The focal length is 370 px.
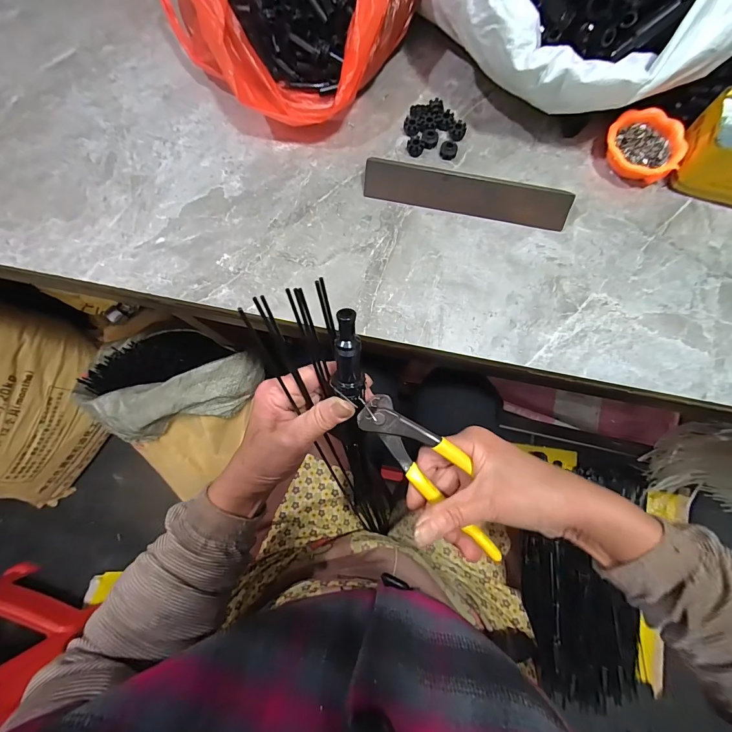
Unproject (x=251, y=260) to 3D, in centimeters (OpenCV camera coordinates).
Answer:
(-12.5, -11.4, 39.9)

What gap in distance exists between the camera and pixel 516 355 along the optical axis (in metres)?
0.368

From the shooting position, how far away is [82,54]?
1.569ft

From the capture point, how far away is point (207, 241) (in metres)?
0.407

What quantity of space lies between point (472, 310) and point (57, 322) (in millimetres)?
1121

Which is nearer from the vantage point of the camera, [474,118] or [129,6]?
[474,118]

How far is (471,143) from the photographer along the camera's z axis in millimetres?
425

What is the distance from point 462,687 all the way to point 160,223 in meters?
0.493

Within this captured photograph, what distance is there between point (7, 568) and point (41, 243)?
4.326 feet

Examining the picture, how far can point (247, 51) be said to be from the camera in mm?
391

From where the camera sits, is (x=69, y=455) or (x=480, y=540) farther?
(x=69, y=455)

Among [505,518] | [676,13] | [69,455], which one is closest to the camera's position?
[505,518]

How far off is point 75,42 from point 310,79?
1.084 ft

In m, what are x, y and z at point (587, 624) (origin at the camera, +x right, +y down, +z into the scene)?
(0.565, 0.659, 0.935)

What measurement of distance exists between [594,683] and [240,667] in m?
1.159

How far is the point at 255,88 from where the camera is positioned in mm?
405

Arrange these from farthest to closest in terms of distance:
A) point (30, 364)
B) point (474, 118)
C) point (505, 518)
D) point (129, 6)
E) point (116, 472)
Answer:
point (116, 472) > point (30, 364) > point (129, 6) > point (474, 118) > point (505, 518)

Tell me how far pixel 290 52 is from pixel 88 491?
1.337 meters

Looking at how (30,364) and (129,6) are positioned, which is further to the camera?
(30,364)

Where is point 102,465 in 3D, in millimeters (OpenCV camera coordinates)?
(-833, 316, 1158)

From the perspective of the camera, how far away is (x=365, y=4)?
35.6 centimetres

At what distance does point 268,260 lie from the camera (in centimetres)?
39.9

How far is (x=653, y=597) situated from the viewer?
0.248m
